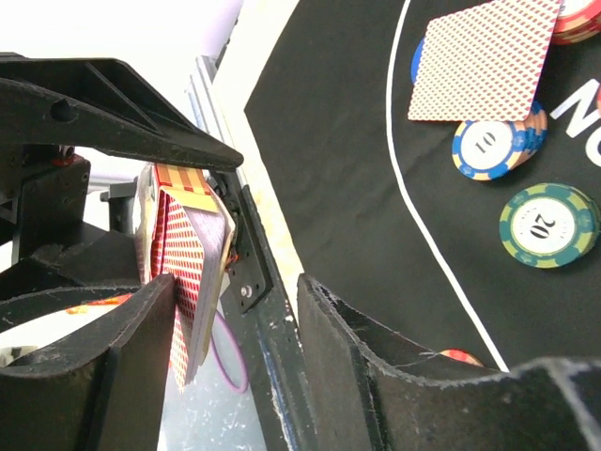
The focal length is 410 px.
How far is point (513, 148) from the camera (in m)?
0.206
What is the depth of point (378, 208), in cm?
30.3
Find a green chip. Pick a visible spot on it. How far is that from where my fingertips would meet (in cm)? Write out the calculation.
Where the fingertips would meet: pixel (235, 303), depth ≈ 14.8 cm
Green chip: pixel (549, 225), depth ≈ 19.1 cm
Ahead = object depth - fingertip depth = 19.1 - 14.8 = 4.3 cm
Right of the fingertips ≈ 14.8 cm
Down from the fingertips ≈ -2.9 cm
Distance = √(ahead² + right² + down²) = √(4.3² + 14.8² + (-2.9)²) = 15.7 cm
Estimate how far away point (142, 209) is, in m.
0.194
